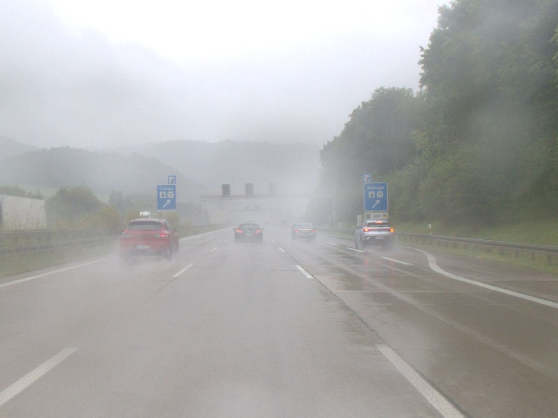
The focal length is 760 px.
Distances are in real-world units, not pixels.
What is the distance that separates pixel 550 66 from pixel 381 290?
34.0 meters

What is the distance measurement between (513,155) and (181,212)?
38.9 metres

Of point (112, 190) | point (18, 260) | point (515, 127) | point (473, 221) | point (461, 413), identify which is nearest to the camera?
point (461, 413)

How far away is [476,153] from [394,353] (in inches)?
1628

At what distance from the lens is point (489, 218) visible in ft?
158

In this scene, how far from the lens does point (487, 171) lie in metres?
46.7

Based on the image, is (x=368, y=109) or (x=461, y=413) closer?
(x=461, y=413)

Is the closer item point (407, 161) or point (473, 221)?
point (473, 221)

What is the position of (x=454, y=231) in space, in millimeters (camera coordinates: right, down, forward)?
(12117, 1502, 52386)

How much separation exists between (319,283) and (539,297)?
2468 inches

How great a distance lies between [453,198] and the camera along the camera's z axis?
4879cm

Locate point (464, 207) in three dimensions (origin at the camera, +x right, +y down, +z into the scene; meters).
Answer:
(11.61, -0.06, 47.55)

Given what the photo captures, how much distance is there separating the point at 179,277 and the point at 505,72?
38441 millimetres

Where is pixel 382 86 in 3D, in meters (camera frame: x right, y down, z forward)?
(10.47, -11.77, 76.60)

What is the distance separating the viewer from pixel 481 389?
6.87 m

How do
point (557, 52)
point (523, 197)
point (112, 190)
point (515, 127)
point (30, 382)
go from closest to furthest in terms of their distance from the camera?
1. point (30, 382)
2. point (523, 197)
3. point (557, 52)
4. point (515, 127)
5. point (112, 190)

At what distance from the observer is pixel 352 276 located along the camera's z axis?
7757 cm

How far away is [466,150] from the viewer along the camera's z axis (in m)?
47.9

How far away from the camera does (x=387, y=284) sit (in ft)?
254

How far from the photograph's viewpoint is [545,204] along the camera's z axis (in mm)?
38211

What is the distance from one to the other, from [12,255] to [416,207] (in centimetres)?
5930

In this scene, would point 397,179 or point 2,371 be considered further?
point 397,179

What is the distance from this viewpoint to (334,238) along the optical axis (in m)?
77.8
